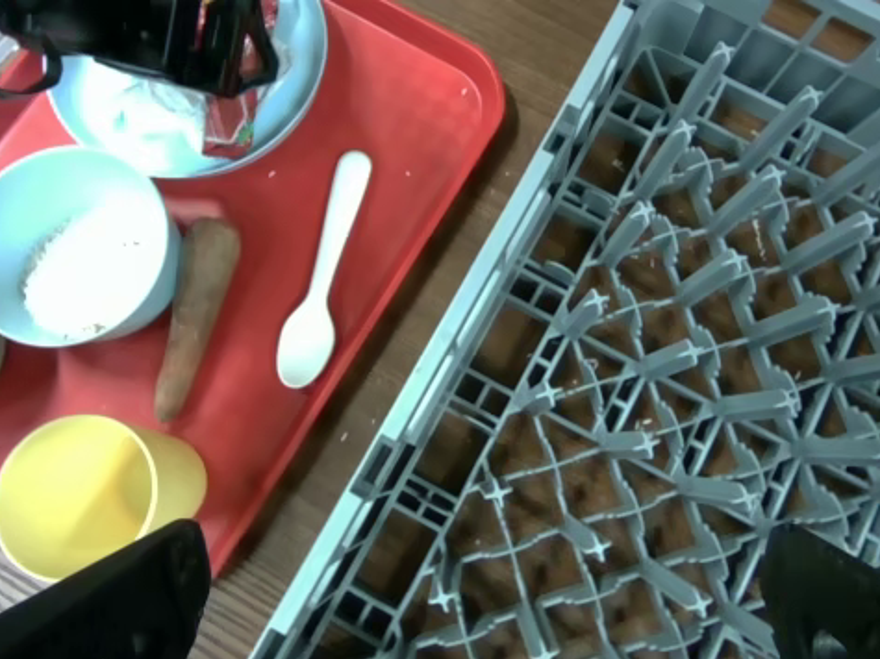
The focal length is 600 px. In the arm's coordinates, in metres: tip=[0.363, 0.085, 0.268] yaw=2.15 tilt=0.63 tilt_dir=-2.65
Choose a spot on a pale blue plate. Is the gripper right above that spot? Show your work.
Pale blue plate: pixel (163, 156)
Spot straight below the gripper: (459, 477)
Offset right in the image ~ -0.195 m
Offset up in the image ~ 0.202 m
Image right, in the arm's axes = (cos(yaw), sin(yaw)) = (cos(2.15), sin(2.15)) = (-0.547, 0.837)
Image up, in the arm's axes = (-sin(yaw), cos(yaw)) = (-0.837, -0.547)
Move = offset right * image right + offset up * image up = -0.195 * (-0.547, 0.837) + 0.202 * (-0.837, -0.547) = (-0.062, -0.274) m
Goal = tip + move = (0.363, 0.085) + (-0.062, -0.274) = (0.301, -0.189) m
Distance to move = sqrt((-0.062)**2 + (-0.274)**2) = 0.281 m
Lined up (within 0.02 m)? 0.281 >= 0.02, so no
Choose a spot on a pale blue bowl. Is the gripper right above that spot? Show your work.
Pale blue bowl: pixel (65, 182)
Spot straight below the gripper: (459, 477)
Offset right in the image ~ -0.242 m
Offset up in the image ~ 0.174 m
Image right, in the arm's axes = (cos(yaw), sin(yaw)) = (cos(2.15), sin(2.15)) = (-0.547, 0.837)
Image up, in the arm's axes = (-sin(yaw), cos(yaw)) = (-0.837, -0.547)
Move = offset right * image right + offset up * image up = -0.242 * (-0.547, 0.837) + 0.174 * (-0.837, -0.547) = (-0.013, -0.298) m
Goal = tip + move = (0.363, 0.085) + (-0.013, -0.298) = (0.350, -0.213) m
Distance to move = sqrt((-0.013)**2 + (-0.298)**2) = 0.298 m
Lined up (within 0.02 m)? 0.298 >= 0.02, so no
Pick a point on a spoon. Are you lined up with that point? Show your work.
Spoon: pixel (308, 332)
Spot straight below the gripper: (459, 477)
Offset right in the image ~ -0.094 m
Offset up in the image ~ 0.087 m
Image right, in the arm's axes = (cos(yaw), sin(yaw)) = (cos(2.15), sin(2.15)) = (-0.547, 0.837)
Image up, in the arm's axes = (-sin(yaw), cos(yaw)) = (-0.837, -0.547)
Move = offset right * image right + offset up * image up = -0.094 * (-0.547, 0.837) + 0.087 * (-0.837, -0.547) = (-0.021, -0.126) m
Goal = tip + move = (0.363, 0.085) + (-0.021, -0.126) = (0.342, -0.041) m
Distance to move = sqrt((-0.021)**2 + (-0.126)**2) = 0.128 m
Lined up (within 0.02 m)? 0.128 >= 0.02, so no
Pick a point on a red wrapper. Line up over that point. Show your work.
Red wrapper: pixel (228, 111)
Spot straight below the gripper: (459, 477)
Offset right in the image ~ -0.142 m
Offset up in the image ~ 0.214 m
Image right, in the arm's axes = (cos(yaw), sin(yaw)) = (cos(2.15), sin(2.15)) = (-0.547, 0.837)
Image up, in the arm's axes = (-sin(yaw), cos(yaw)) = (-0.837, -0.547)
Move = offset right * image right + offset up * image up = -0.142 * (-0.547, 0.837) + 0.214 * (-0.837, -0.547) = (-0.101, -0.236) m
Goal = tip + move = (0.363, 0.085) + (-0.101, -0.236) = (0.262, -0.151) m
Distance to move = sqrt((-0.101)**2 + (-0.236)**2) = 0.257 m
Already lined up (within 0.02 m)? 0.257 >= 0.02, so no
